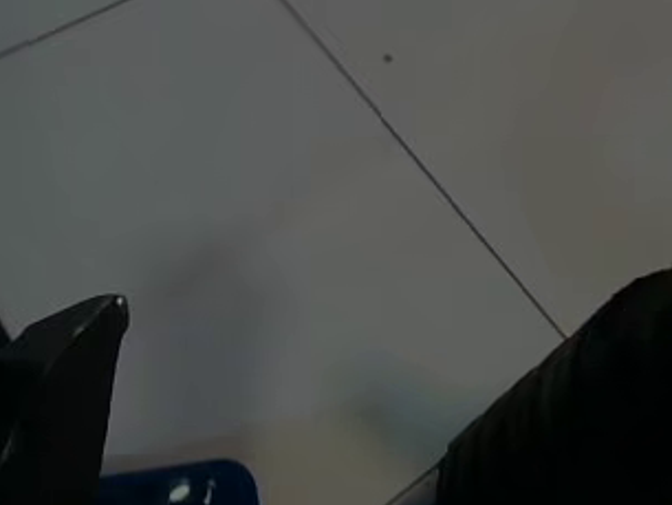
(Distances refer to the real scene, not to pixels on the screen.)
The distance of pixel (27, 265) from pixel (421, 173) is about 38 cm.
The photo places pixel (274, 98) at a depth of 90 cm.
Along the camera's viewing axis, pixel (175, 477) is 66 cm out.
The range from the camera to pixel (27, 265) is 81 cm.
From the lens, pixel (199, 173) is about 86 cm away.
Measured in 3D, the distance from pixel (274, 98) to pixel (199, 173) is 11 cm.
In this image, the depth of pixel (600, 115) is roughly 93 cm.
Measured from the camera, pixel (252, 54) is 92 cm away.
